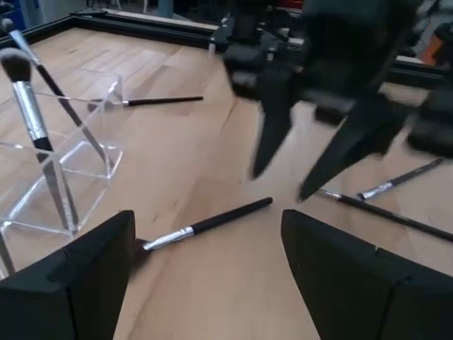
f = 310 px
Let me know the depth of the brush handle at 241,212. (Unit: m)
=> 0.257 metres.
tool tip to the makeup brush at 14,59, distance please
(Unit: m)
=> 0.198 metres.
Is the gripper currently to the right of the brush handle at 241,212, so that it must move left? (Y/N)
=> N.
